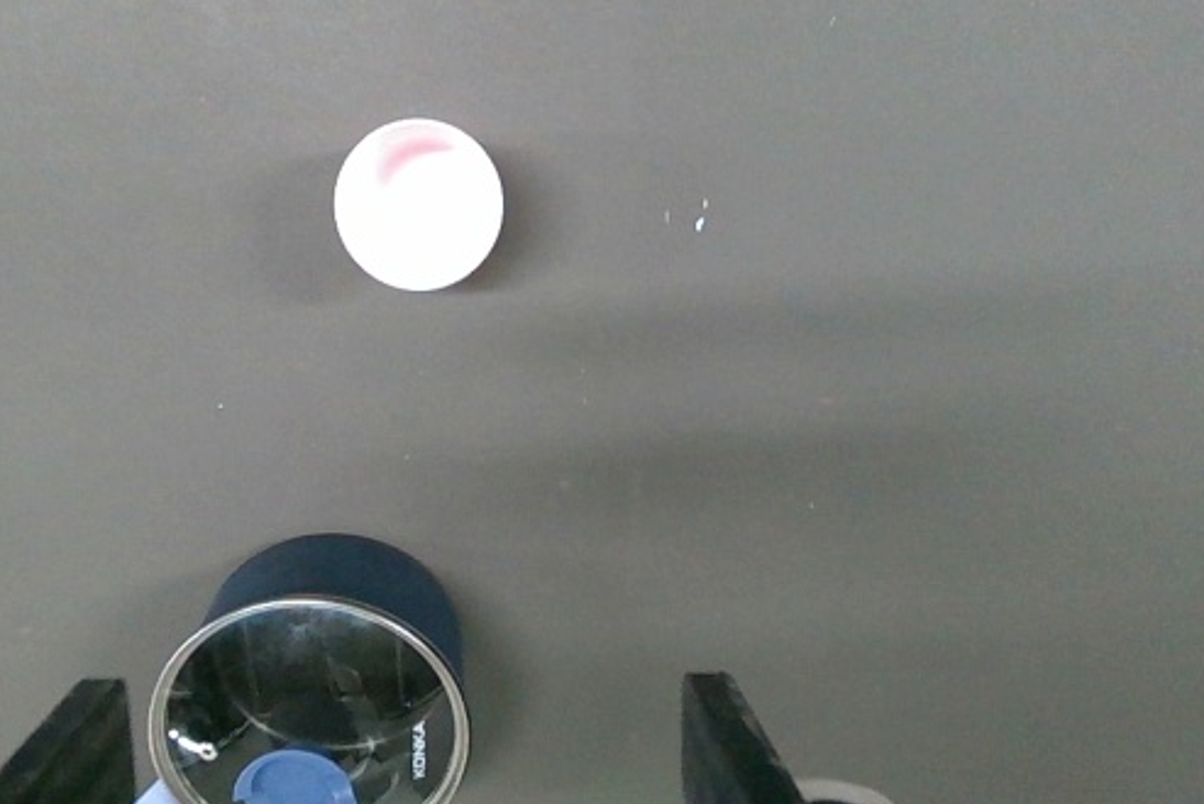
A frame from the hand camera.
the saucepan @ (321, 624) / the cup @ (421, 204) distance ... 232 mm
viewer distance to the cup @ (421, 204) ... 455 mm
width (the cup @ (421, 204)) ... 78 mm
